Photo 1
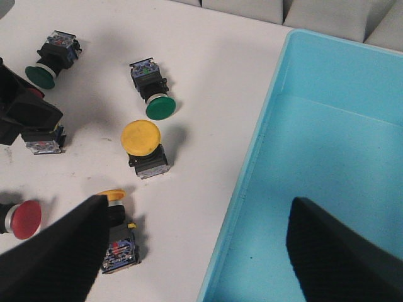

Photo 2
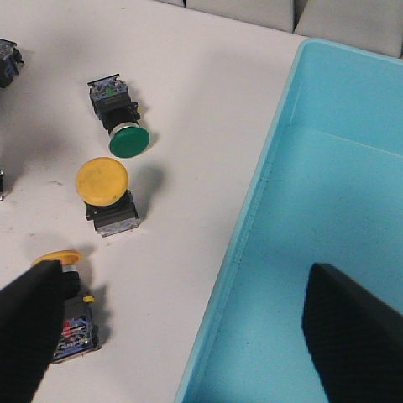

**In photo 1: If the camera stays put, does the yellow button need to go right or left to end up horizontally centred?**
right

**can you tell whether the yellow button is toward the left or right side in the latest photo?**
left

